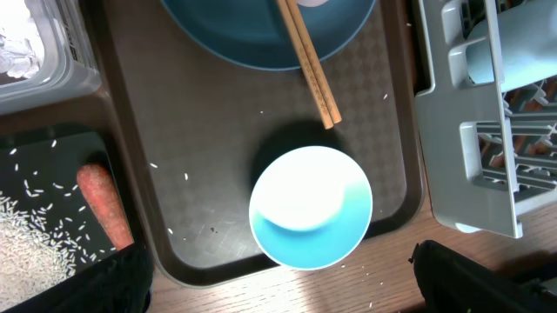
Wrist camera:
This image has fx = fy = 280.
In the photo, the brown serving tray at (213,116) is found to the left of the gripper.
The side-to-side move that centers the gripper on the light blue bowl at (310,249) is 31mm to the right.
Relative to the jaws, the side-to-side position of the carrot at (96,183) is 162mm to the left.
The picture puts the light blue bowl at (310,249) at a depth of 293mm.
